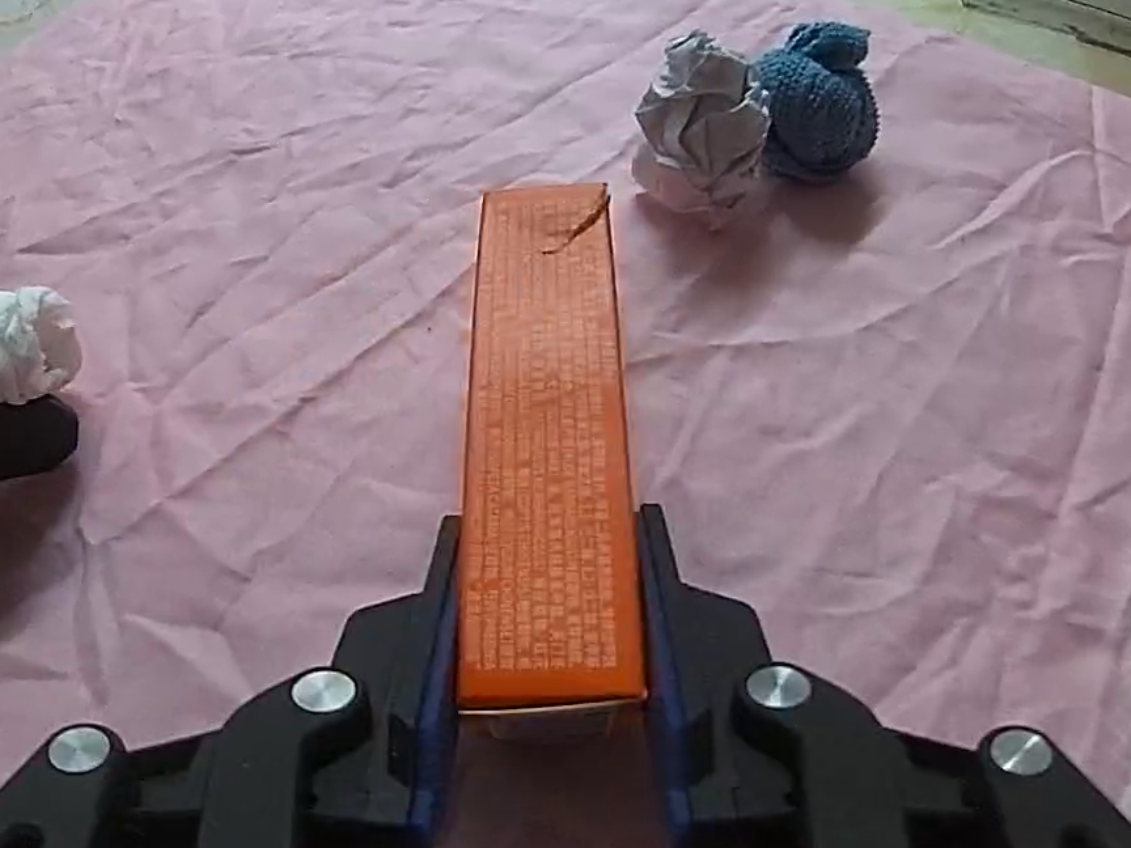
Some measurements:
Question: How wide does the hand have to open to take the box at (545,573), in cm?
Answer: 2.3 cm

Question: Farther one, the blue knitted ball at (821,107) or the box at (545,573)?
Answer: the blue knitted ball

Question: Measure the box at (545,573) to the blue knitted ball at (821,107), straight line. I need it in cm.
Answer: 12.3 cm

